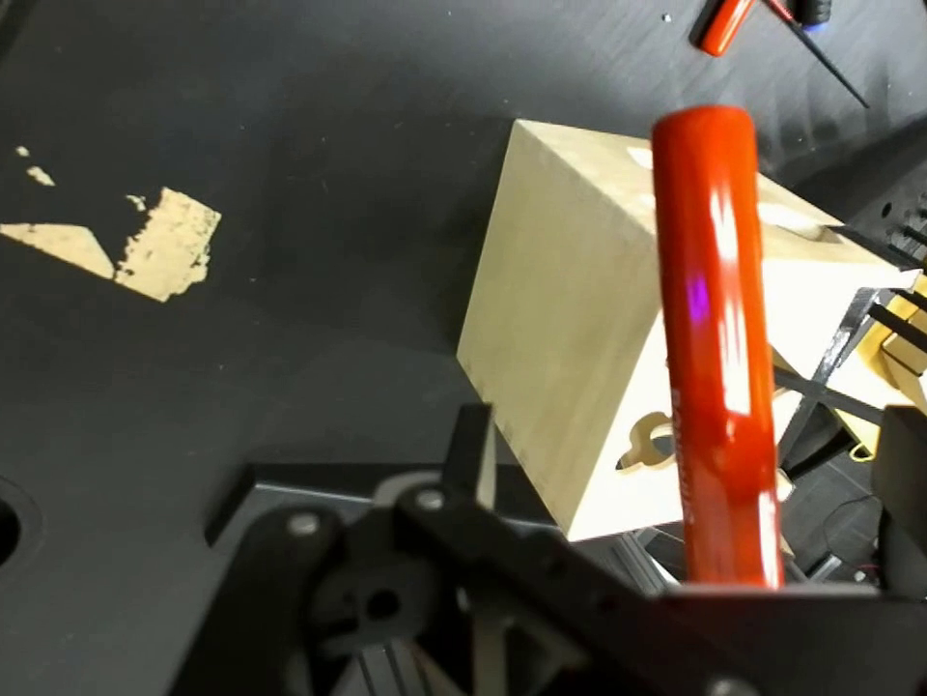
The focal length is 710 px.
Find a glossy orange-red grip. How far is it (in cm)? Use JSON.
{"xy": [705, 172], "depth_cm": 12.5}
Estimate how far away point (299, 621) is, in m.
0.088
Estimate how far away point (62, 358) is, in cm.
31.2
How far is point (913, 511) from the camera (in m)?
0.142
